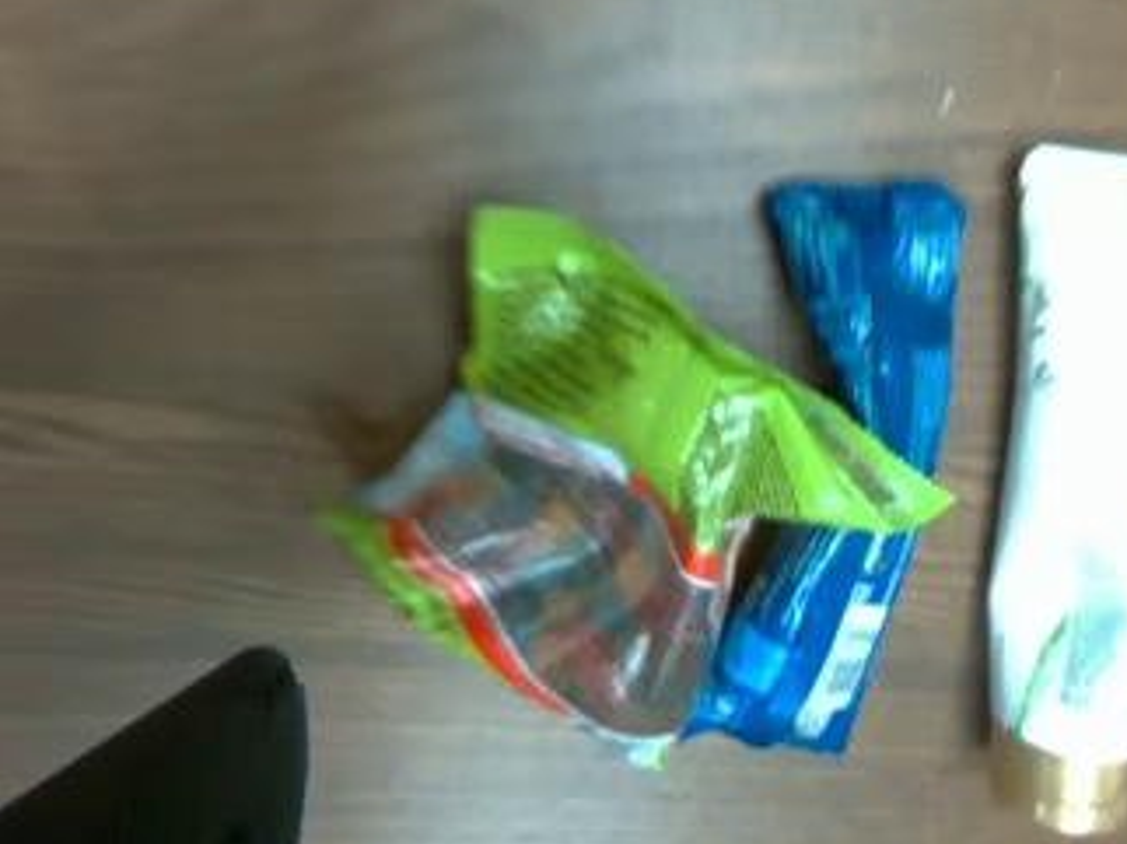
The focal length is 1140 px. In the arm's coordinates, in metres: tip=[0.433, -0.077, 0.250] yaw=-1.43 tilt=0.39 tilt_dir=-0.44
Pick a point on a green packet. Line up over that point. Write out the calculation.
Green packet: pixel (596, 355)
Going straight down, the gripper lands at: (547, 333)
Offset right in the picture ≈ 0.012 m
Offset up in the picture ≈ -0.005 m
Picture right, in the arm's axes = (cos(yaw), sin(yaw)) = (cos(-1.43), sin(-1.43)) = (0.140, -0.990)
Picture up, in the arm's axes = (-sin(yaw), cos(yaw)) = (0.990, 0.140)
Move = offset right · picture right + offset up · picture up = 0.012 · (0.140, -0.990) + (-0.005) · (0.990, 0.140) = (-0.003, -0.013) m
Target = tip + move = (0.433, -0.077) + (-0.003, -0.013) = (0.430, -0.090) m
Distance to move = √((-0.003)² + (-0.013)²) = 0.013 m
Lined up before moving (within 0.02 m)? 0.013 < 0.02, so yes
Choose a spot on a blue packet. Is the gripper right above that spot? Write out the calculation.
Blue packet: pixel (869, 236)
Going straight down, the gripper lands at: (547, 333)
Offset right in the picture ≈ 0.096 m
Offset up in the picture ≈ 0.024 m
Picture right, in the arm's axes = (cos(yaw), sin(yaw)) = (cos(-1.43), sin(-1.43)) = (0.140, -0.990)
Picture up, in the arm's axes = (-sin(yaw), cos(yaw)) = (0.990, 0.140)
Move = offset right · picture right + offset up · picture up = 0.096 · (0.140, -0.990) + 0.024 · (0.990, 0.140) = (0.037, -0.092) m
Target = tip + move = (0.433, -0.077) + (0.037, -0.092) = (0.470, -0.169) m
Distance to move = √(0.037² + (-0.092)²) = 0.099 m
Lined up (within 0.02 m)? 0.099 ≥ 0.02, so no
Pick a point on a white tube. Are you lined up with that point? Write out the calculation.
White tube: pixel (1125, 215)
Going straight down, the gripper lands at: (547, 333)
Offset right in the picture ≈ 0.185 m
Offset up in the picture ≈ 0.030 m
Picture right, in the arm's axes = (cos(yaw), sin(yaw)) = (cos(-1.43), sin(-1.43)) = (0.140, -0.990)
Picture up, in the arm's axes = (-sin(yaw), cos(yaw)) = (0.990, 0.140)
Move = offset right · picture right + offset up · picture up = 0.185 · (0.140, -0.990) + 0.030 · (0.990, 0.140) = (0.056, -0.179) m
Target = tip + move = (0.433, -0.077) + (0.056, -0.179) = (0.489, -0.256) m
Distance to move = √(0.056² + (-0.179)²) = 0.188 m
Lined up (within 0.02 m)? 0.188 ≥ 0.02, so no
